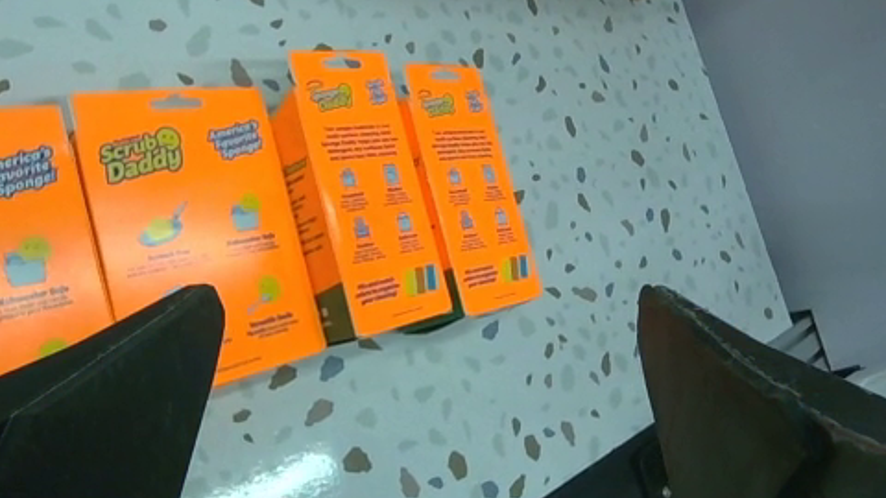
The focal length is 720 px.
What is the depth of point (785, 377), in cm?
9.3
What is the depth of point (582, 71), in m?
0.694
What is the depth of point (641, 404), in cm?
61.2
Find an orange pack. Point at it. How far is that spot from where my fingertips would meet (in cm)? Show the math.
Where the fingertips would meet: at (425, 296), depth ~ 14.8 cm
Orange pack: at (181, 170), depth ~ 36.1 cm
Forward = object depth - fingertip depth = 36.1 - 14.8 = 21.3 cm
Right of the fingertips ~ -13.5 cm
Down from the fingertips ~ -2.8 cm
Total distance = sqrt(forward**2 + right**2 + down**2) = sqrt(21.3**2 + (-13.5)**2 + (-2.8)**2) = 25.4 cm
